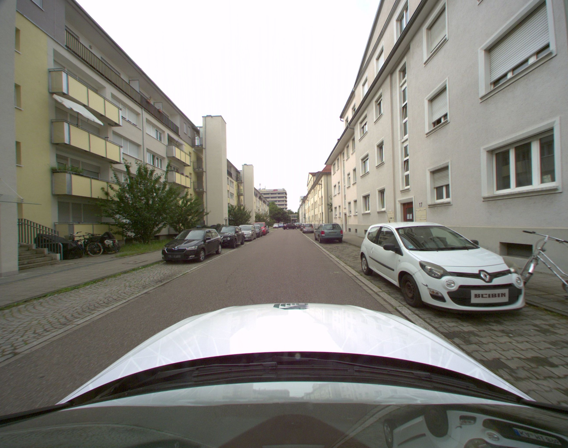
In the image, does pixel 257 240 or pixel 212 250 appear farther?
pixel 257 240

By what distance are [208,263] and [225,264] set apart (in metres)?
1.15

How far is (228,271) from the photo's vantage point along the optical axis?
7224 mm

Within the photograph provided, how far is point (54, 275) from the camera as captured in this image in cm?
693

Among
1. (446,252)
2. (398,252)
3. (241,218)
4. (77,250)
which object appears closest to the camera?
(446,252)

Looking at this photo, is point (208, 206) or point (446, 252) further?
point (208, 206)

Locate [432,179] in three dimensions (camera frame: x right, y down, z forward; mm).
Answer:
(6267, -1839, 9206)

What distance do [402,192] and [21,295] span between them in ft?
48.2

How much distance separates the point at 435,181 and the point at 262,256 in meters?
8.28

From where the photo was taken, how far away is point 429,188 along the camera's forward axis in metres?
9.28

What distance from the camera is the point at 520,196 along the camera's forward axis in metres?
5.64

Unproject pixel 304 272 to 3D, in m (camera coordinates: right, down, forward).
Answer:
(0.52, 1.54, 6.69)

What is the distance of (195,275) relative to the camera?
6997mm

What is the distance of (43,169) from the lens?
11.3 metres

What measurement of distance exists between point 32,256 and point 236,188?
4624 centimetres

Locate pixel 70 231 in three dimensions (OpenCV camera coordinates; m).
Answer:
(-12.05, 0.46, 11.75)

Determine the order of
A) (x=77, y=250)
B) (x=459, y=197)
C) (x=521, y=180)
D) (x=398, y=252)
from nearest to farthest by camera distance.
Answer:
(x=398, y=252) → (x=521, y=180) → (x=459, y=197) → (x=77, y=250)

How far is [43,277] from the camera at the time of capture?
6.59 m

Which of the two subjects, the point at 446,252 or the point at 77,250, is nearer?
the point at 446,252

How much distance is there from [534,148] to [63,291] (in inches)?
497

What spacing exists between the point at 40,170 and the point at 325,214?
110 ft

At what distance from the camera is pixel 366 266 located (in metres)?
6.05

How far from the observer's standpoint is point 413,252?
12.8ft
